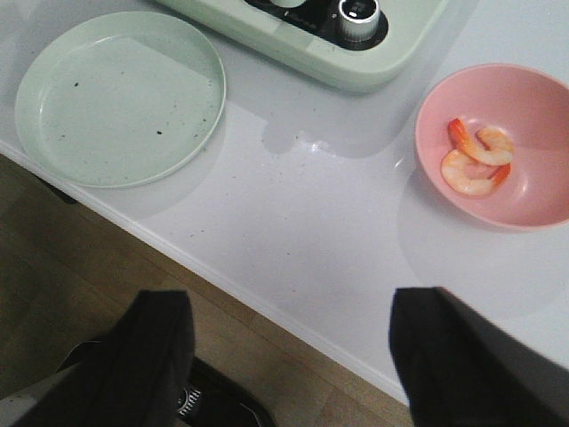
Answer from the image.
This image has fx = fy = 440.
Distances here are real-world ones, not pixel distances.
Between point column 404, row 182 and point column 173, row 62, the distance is 24 centimeters.
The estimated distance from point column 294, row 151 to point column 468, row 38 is 21 centimeters.
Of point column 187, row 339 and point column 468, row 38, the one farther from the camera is point column 468, row 38.
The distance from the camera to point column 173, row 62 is 42 centimeters.
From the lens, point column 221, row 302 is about 112 centimeters away.
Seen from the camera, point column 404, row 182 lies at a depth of 37 centimeters.
